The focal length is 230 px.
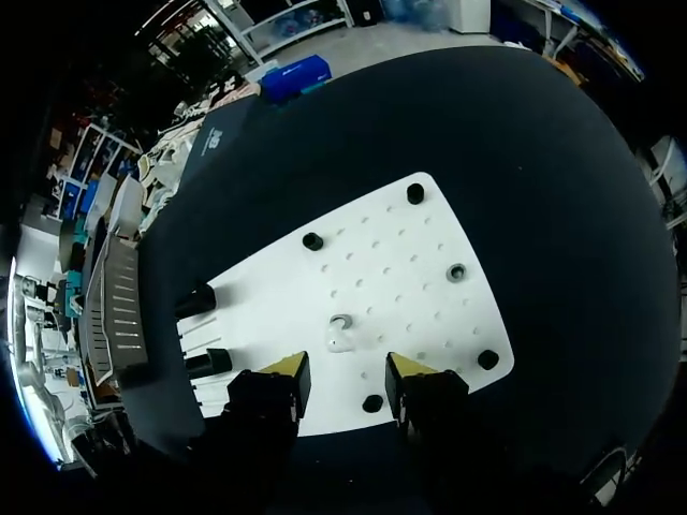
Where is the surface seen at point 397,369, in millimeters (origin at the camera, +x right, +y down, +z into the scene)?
(26, 52, 108)

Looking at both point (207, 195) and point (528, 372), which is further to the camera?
point (207, 195)

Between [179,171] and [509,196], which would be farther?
[179,171]

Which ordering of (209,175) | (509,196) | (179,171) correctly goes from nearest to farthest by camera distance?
(509,196) → (209,175) → (179,171)

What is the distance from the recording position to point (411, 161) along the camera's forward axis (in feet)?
0.543

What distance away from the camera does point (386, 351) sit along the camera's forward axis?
0.459 ft

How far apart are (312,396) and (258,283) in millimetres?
100

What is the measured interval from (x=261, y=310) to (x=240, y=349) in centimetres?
4.3

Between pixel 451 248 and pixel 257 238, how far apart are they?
6.42 inches

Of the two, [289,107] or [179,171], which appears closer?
[289,107]

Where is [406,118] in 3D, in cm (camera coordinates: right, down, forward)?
(5.5, -14.3, 17.5)

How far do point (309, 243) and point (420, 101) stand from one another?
182 mm

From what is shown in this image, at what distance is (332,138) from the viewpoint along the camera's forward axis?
7.59 inches

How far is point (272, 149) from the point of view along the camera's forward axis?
8.43 inches

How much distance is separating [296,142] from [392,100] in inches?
4.33

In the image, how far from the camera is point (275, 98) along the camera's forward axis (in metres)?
0.838

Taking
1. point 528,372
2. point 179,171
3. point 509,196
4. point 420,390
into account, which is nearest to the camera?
point 420,390

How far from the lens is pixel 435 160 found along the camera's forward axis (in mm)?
160

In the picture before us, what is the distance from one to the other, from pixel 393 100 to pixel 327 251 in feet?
0.571

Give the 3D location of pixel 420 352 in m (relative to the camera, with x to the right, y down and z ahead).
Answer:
(0.046, 0.053, 0.134)

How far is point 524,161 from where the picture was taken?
0.136 m

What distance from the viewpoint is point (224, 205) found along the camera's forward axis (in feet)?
0.721

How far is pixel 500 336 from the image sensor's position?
120 mm
